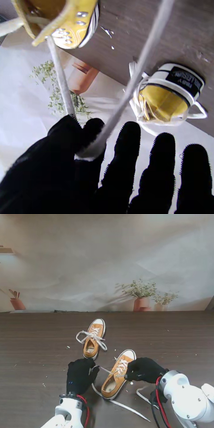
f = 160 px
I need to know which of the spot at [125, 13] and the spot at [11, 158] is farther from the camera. spot at [11, 158]
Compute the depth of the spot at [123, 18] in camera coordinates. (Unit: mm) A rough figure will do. 180
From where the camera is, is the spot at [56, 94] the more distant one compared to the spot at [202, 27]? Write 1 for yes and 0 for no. 1
